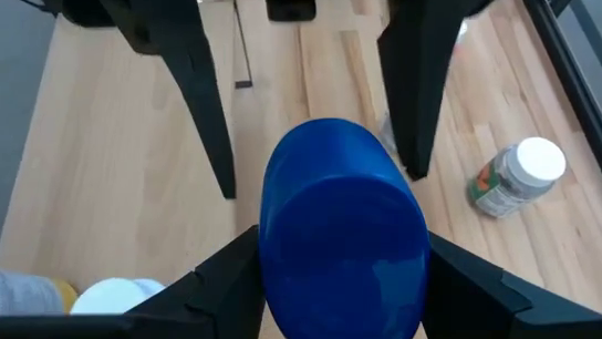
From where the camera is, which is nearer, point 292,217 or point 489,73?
point 292,217

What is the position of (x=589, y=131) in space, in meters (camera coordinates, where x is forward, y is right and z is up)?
(0.499, 0.409, 0.054)

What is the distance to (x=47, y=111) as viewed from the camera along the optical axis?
1.163 feet

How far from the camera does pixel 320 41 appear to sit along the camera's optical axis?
0.581 meters

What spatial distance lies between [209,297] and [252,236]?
0.032 meters

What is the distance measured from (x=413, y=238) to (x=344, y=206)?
1.7 centimetres

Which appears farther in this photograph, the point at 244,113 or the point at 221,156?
the point at 244,113

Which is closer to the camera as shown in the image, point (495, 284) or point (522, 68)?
point (495, 284)

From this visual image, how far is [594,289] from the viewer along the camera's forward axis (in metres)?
0.417

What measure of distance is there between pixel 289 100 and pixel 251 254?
46.7 cm

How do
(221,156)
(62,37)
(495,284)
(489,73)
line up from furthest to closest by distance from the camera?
(489,73)
(62,37)
(221,156)
(495,284)

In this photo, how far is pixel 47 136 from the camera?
0.343m

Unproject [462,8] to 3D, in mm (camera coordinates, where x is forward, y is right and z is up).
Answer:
(124, 56, 56)

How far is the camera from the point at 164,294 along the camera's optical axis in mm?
65

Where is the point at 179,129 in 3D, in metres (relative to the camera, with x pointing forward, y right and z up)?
(0.344, -0.115, 0.038)

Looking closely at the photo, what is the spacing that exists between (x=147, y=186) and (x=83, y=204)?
0.184 ft

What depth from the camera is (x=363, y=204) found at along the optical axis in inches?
3.04

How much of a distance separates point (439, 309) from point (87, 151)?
346 mm

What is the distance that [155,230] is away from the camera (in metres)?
0.303

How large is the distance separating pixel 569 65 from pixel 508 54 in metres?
0.086

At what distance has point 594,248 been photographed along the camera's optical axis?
43.7 cm

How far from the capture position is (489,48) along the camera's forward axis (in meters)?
0.572

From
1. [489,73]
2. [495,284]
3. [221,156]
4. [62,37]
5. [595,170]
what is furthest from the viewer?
[489,73]
